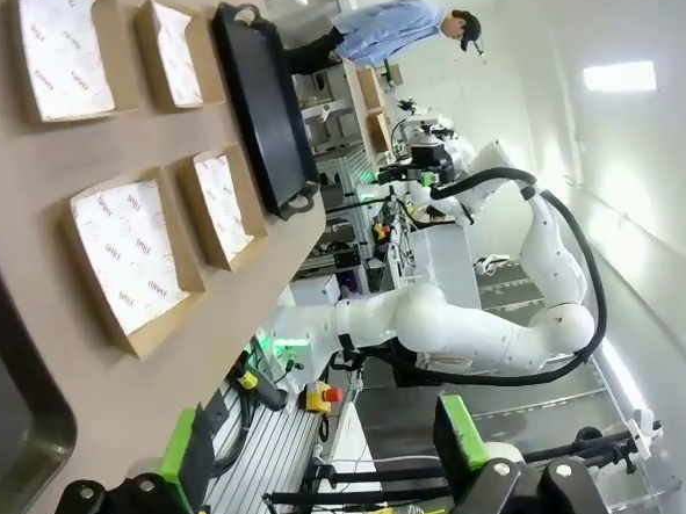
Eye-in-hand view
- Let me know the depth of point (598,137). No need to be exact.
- 2957 mm
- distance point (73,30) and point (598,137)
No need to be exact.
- 3647 mm
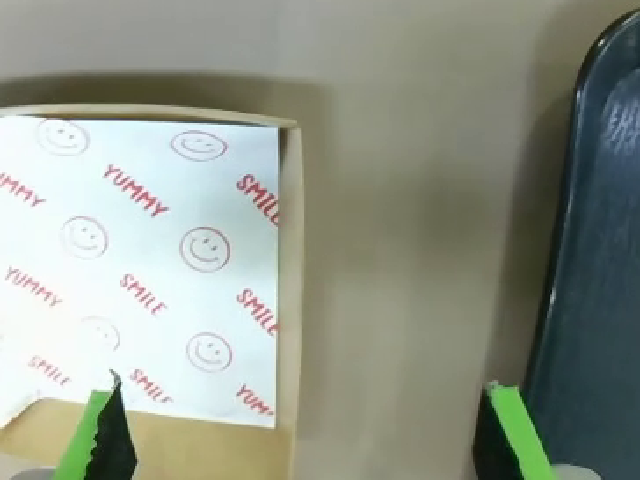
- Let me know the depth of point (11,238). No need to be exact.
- 213 mm
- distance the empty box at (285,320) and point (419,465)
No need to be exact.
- 85 mm
